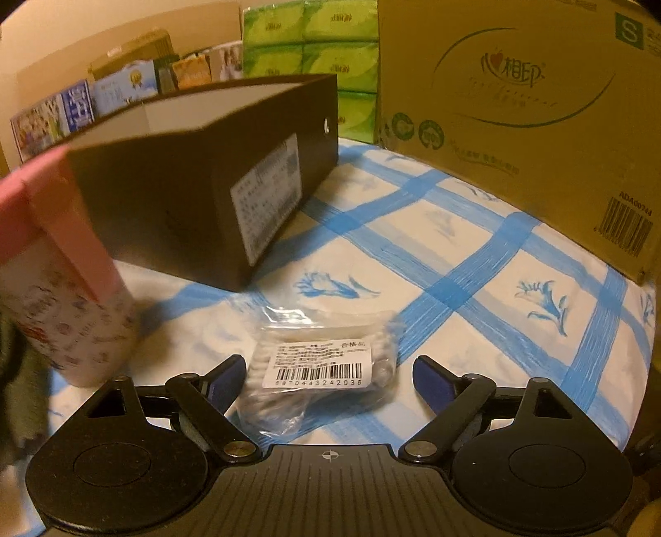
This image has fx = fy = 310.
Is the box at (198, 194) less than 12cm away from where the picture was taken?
no
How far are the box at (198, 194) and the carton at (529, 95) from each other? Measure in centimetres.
roughly 30.7cm
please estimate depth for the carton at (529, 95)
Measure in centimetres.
roughly 21.3cm
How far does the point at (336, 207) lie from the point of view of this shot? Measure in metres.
roughly 0.295m
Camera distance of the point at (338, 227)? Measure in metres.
roughly 0.268m
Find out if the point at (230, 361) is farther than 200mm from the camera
no
